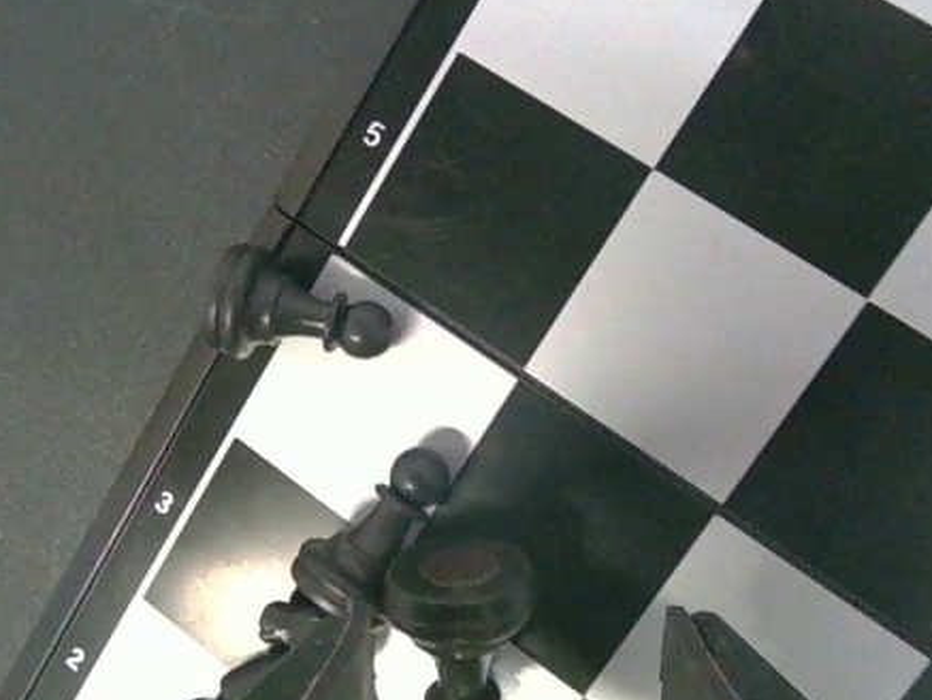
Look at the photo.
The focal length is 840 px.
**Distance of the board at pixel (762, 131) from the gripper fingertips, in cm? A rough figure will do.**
7 cm

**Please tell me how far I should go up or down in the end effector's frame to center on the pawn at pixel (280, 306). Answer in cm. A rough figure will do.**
3 cm up

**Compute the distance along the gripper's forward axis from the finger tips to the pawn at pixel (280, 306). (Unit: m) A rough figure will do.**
0.04 m

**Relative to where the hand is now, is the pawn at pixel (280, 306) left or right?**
left

